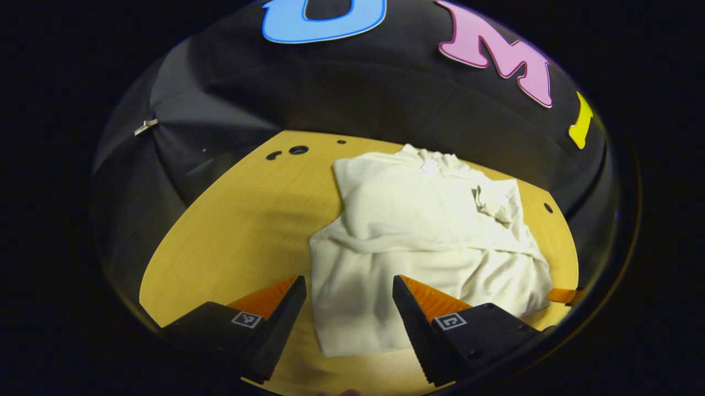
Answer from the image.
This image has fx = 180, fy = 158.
nearest pick (the spot at pixel (x=429, y=199), the wooden table at pixel (x=237, y=231)) - the wooden table at pixel (x=237, y=231)
distance from camera to the spot at pixel (x=414, y=152) - 423 millimetres
the spot at pixel (x=263, y=312) depth (from camera) - 70 millimetres
which nearer the spot at pixel (x=398, y=149) or the spot at pixel (x=287, y=169) - the spot at pixel (x=287, y=169)
the spot at pixel (x=486, y=130) camera range - 314 millimetres
real distance the spot at pixel (x=287, y=169) to the wooden table at pixel (x=237, y=231) - 190 millimetres
the spot at pixel (x=346, y=94) camera distance - 347 millimetres
